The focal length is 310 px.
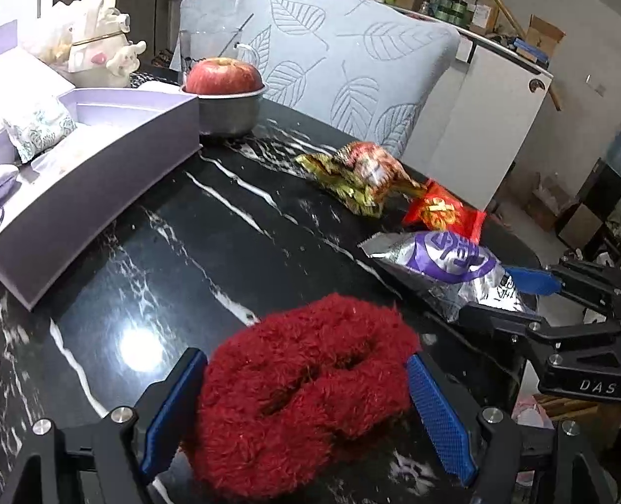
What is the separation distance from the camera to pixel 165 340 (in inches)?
5.64

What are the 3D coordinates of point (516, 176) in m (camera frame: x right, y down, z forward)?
(1.679, -0.642, 2.030)

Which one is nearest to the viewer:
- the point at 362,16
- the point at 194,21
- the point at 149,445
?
the point at 149,445

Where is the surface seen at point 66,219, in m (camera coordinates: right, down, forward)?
(-0.157, -0.024, 0.149)

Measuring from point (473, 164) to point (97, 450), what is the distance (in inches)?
65.77

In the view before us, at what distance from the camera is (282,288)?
0.594 feet

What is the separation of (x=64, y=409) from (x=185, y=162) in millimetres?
229

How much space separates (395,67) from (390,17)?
0.395 ft

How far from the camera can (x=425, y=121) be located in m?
1.40

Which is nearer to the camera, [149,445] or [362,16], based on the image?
[149,445]

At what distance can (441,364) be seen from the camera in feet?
0.53

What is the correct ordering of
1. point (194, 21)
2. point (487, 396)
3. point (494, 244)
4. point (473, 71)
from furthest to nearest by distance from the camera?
point (473, 71), point (194, 21), point (494, 244), point (487, 396)

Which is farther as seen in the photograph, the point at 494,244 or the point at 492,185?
the point at 492,185

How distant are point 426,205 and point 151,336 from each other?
0.22m

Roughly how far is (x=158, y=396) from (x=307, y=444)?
0.05 m

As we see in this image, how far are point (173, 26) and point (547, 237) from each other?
3.32 metres

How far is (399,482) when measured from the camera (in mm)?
110

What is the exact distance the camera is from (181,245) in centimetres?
19.1

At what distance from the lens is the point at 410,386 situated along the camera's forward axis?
0.11 metres

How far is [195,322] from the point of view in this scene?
155mm

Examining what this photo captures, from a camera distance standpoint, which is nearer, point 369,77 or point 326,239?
point 326,239

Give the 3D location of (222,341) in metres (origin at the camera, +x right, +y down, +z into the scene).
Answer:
(-0.046, 0.047, 0.150)

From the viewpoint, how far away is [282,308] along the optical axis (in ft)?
0.56
